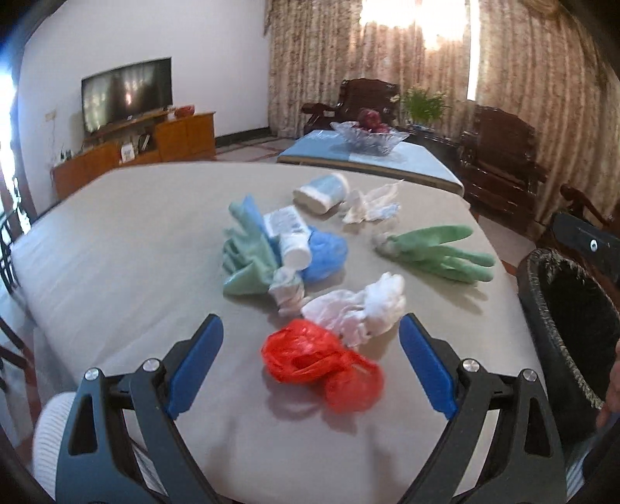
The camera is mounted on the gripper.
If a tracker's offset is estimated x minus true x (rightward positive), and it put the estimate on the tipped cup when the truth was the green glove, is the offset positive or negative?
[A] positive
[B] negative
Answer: B
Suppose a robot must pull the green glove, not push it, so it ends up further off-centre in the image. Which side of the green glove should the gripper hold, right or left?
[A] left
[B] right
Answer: B
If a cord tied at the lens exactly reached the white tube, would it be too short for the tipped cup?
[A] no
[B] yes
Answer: B
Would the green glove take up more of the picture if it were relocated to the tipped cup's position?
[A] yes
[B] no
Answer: B
